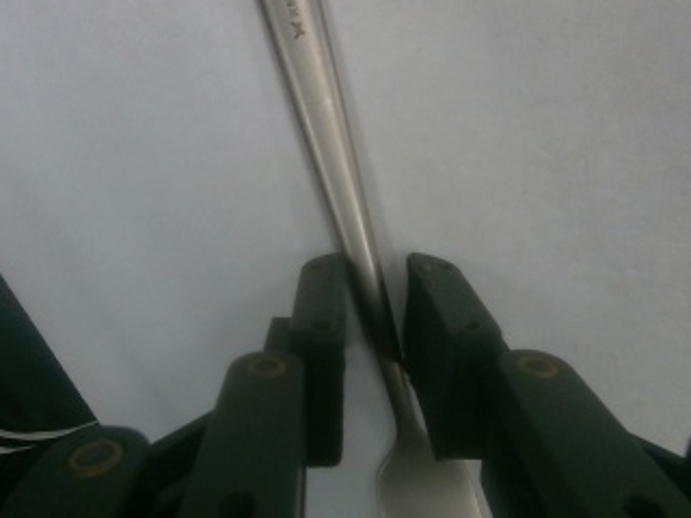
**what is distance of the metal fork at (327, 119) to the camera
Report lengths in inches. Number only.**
4.1

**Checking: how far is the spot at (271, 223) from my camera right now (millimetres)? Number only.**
109

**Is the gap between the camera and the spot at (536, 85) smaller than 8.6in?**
Yes

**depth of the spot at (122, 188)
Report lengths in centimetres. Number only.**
10.7

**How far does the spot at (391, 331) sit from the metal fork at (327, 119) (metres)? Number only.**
0.048

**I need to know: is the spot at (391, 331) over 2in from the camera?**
Yes

